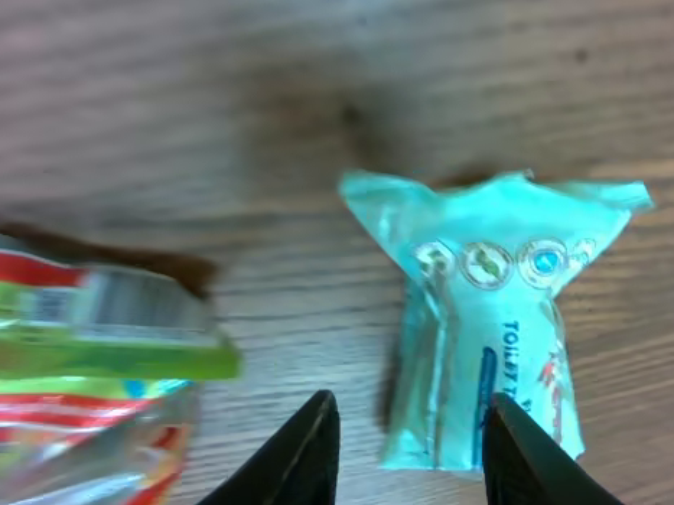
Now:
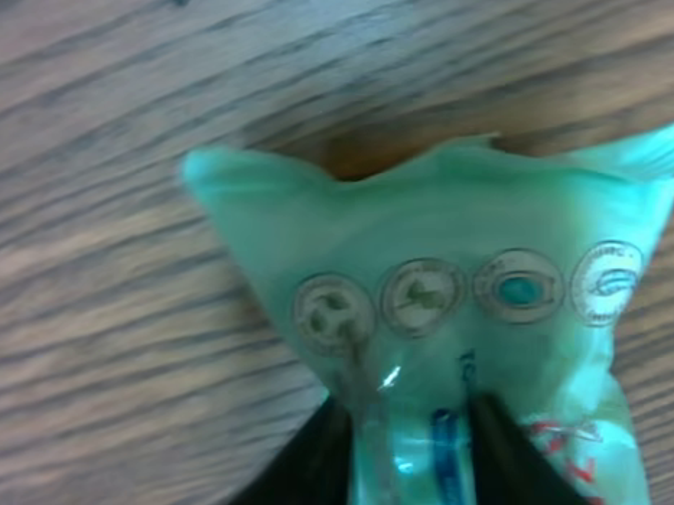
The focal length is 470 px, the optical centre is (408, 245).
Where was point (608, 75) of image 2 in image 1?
out of view
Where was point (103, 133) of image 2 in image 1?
[500, 121]
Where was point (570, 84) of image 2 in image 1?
out of view
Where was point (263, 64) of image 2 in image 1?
[598, 104]
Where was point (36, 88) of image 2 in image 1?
[476, 86]
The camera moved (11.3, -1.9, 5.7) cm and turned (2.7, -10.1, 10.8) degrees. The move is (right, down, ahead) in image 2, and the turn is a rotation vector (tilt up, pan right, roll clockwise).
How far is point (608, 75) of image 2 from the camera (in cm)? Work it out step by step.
In image 1: out of view, so can't triangulate
Depth by eye ≈ 9.9 cm
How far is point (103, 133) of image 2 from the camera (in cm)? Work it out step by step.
In image 1: (500, 121)
Lens distortion: small
Without the rotation = (500, 121) rotated by (-2.7, 10.1, -10.8) degrees = (563, 116)
Disparity in x = 563 - 103 = 460 px
Pixels from centre = 563 - 408 = 155 px
Depth = (focal length * move right - pixels from centre * move ahead) / disparity = (470 * 11.3 - 155 * 5.7) / 460 = (5311 - 883.5) / 460 = 4427.5 / 460 = 9.6 cm
